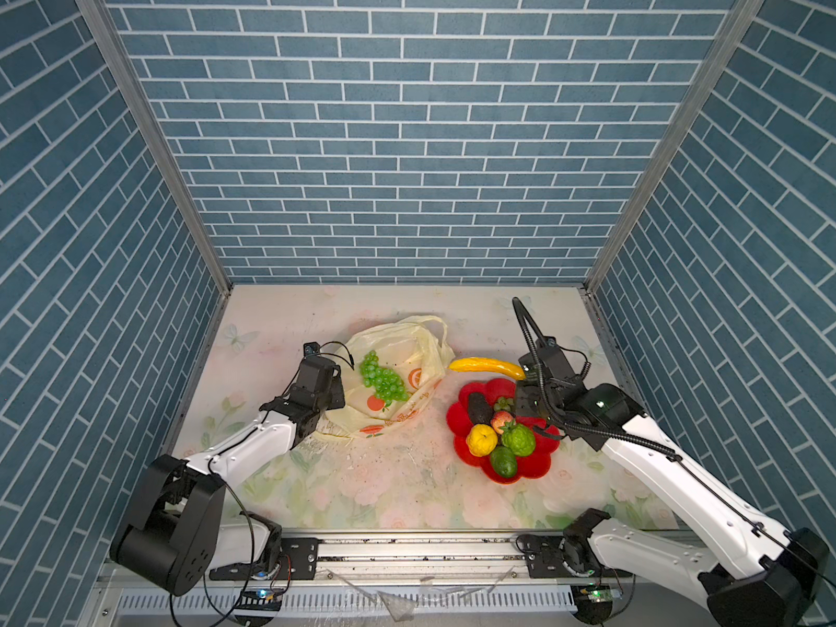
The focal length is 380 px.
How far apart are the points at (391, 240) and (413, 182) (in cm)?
19.6
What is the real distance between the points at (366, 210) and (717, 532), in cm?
93.7
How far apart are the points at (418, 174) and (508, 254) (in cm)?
38.9
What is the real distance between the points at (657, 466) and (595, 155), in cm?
77.3
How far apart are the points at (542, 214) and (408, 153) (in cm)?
41.4
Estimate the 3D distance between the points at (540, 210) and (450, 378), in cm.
52.6
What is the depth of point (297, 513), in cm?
81.0
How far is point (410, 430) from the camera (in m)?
0.93
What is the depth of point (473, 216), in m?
1.08
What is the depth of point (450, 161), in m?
0.95
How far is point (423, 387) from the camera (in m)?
0.95
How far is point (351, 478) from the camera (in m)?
0.85
